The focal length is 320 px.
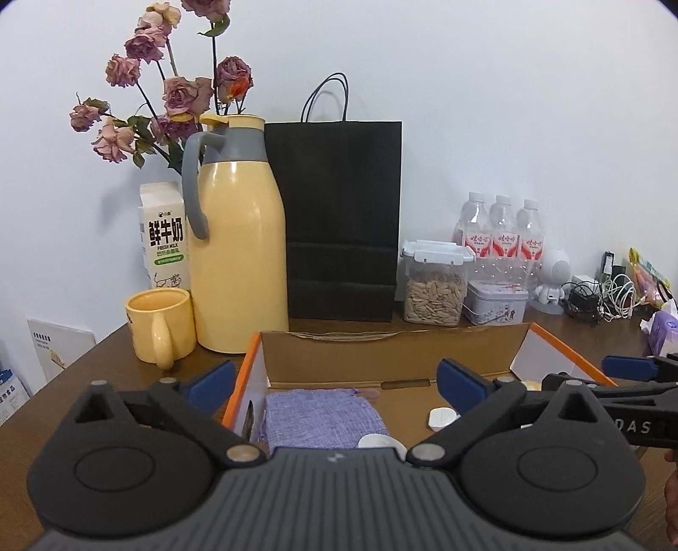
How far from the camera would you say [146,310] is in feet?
1.295

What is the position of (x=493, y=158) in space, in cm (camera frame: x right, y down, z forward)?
(32.0, -25.4, 55.2)

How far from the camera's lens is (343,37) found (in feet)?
1.627

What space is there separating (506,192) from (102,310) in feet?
3.433

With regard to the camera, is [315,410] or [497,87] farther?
[497,87]

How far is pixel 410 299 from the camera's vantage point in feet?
1.682

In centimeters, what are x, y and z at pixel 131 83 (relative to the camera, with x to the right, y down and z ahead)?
(-35.5, -34.5, 37.7)

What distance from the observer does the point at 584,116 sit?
0.496m

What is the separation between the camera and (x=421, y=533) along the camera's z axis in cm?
3.7

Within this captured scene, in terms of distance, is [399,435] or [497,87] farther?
[497,87]

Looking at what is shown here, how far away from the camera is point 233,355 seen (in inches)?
15.94

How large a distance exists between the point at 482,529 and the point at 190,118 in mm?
500

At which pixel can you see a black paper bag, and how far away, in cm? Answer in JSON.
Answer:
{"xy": [339, 221], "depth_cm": 49.9}

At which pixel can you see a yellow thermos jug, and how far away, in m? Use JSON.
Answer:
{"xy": [235, 263], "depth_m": 0.378}

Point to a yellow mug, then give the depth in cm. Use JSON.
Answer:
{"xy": [158, 324], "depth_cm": 32.9}

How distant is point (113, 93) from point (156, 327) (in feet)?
2.187

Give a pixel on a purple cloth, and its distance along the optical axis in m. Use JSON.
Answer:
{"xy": [318, 419], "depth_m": 0.257}

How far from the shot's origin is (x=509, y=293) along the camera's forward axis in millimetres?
493

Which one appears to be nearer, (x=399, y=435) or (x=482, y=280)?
(x=399, y=435)

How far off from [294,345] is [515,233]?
1.610ft

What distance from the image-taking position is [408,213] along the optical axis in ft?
1.960

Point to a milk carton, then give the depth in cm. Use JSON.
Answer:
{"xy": [163, 233], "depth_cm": 45.2}

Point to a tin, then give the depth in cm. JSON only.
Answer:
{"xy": [495, 303], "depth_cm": 49.4}
